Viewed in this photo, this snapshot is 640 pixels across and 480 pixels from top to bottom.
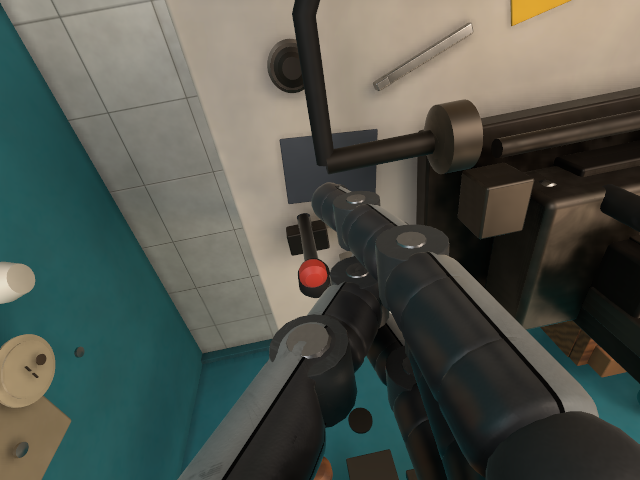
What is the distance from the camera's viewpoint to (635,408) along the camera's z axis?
54.73 inches

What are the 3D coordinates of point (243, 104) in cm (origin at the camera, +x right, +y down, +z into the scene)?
(-12.8, -22.6, 52.9)

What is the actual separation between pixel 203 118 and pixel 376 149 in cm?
102.5

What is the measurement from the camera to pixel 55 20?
1033 mm

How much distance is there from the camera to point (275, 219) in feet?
2.144

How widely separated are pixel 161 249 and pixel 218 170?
510 millimetres

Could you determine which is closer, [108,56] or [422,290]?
[422,290]

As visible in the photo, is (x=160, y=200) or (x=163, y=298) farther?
(x=163, y=298)

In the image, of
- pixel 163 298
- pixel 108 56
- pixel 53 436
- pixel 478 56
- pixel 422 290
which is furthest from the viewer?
pixel 163 298

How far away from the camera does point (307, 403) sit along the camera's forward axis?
0.069 metres

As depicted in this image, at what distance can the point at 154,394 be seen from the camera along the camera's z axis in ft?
4.535

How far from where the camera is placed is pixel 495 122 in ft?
1.830

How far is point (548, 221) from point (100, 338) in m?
1.362

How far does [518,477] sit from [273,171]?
0.594 m

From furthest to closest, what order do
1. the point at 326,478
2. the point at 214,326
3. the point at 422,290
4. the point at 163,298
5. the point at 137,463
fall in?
the point at 214,326, the point at 163,298, the point at 137,463, the point at 326,478, the point at 422,290

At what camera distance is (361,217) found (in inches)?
3.74

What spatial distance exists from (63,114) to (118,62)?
0.966 ft

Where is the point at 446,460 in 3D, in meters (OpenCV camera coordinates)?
(0.025, 0.043, 0.062)

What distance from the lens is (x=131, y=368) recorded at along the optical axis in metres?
1.264

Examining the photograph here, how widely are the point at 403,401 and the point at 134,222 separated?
1.615m

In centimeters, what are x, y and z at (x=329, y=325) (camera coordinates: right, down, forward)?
(0.3, 2.3, 8.7)

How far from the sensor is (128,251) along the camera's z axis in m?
1.406
